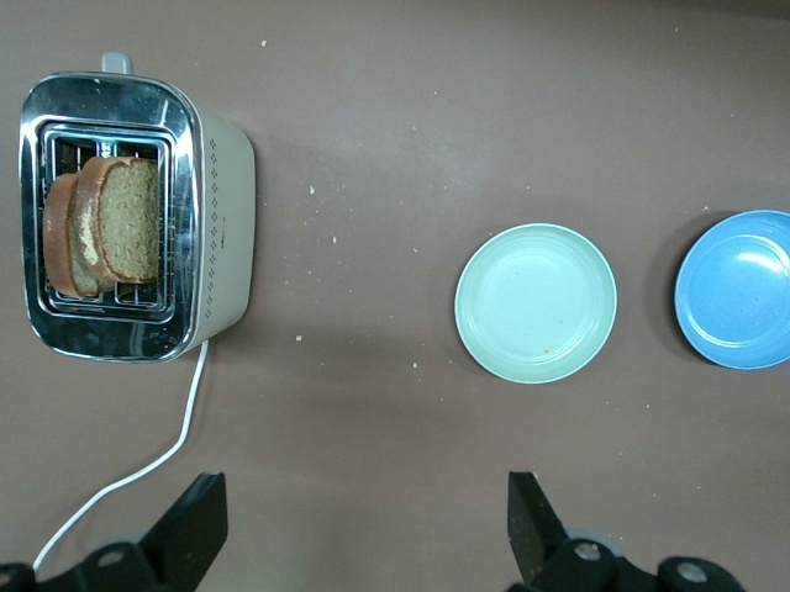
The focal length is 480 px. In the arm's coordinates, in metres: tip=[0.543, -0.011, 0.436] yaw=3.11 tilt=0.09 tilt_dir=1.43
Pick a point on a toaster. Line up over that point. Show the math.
Toaster: pixel (111, 111)
Going straight down, the gripper lands at: (394, 289)
Error right in the picture ≈ -0.228 m
Error up in the picture ≈ 0.181 m
Picture right, in the arm's axes = (cos(yaw), sin(yaw)) = (cos(3.11), sin(3.11)) = (-1.000, 0.032)
Picture up, in the arm's axes = (-sin(yaw), cos(yaw)) = (-0.032, -1.000)
Move = error right × picture right + error up × picture up = -0.228 × (-1.000, 0.032) + 0.181 × (-0.032, -1.000) = (0.222, -0.188) m
Goal = tip + move = (0.543, -0.011) + (0.222, -0.188) = (0.765, -0.199) m
Distance to move = √(0.222² + (-0.188)²) = 0.291 m
Lined up before moving (within 0.02 m)? 0.291 ≥ 0.02, so no
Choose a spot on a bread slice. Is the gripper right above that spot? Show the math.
Bread slice: pixel (116, 188)
Going straight down, the gripper lands at: (394, 289)
Error right in the picture ≈ -0.217 m
Error up in the picture ≈ 0.117 m
Picture right, in the arm's axes = (cos(yaw), sin(yaw)) = (cos(3.11), sin(3.11)) = (-1.000, 0.032)
Picture up, in the arm's axes = (-sin(yaw), cos(yaw)) = (-0.032, -1.000)
Move = error right × picture right + error up × picture up = -0.217 × (-1.000, 0.032) + 0.117 × (-0.032, -1.000) = (0.213, -0.124) m
Goal = tip + move = (0.543, -0.011) + (0.213, -0.124) = (0.756, -0.135) m
Distance to move = √(0.213² + (-0.124)²) = 0.246 m
Lined up (within 0.02 m)? 0.246 ≥ 0.02, so no
